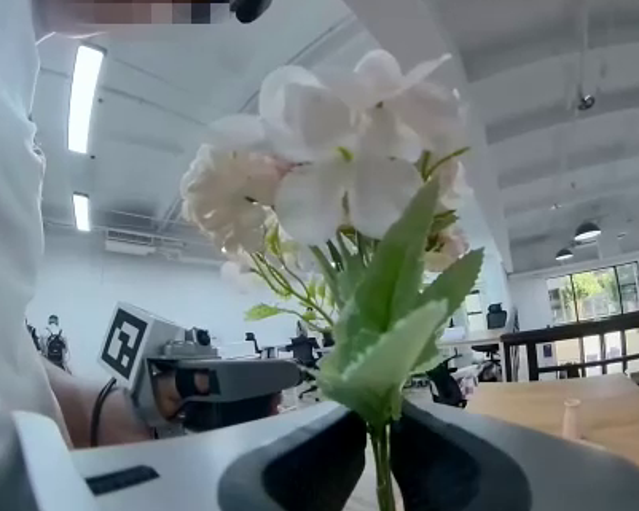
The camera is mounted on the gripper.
### Please determine whether the point at (222, 309) is closer to the camera than the point at (435, 373).
No.

### How far is it from the point at (435, 373) over to the point at (580, 252)? Round it.
~6.6 m.

### For this image, determine the depth of the point at (580, 252). Round it.
~4.2 m.

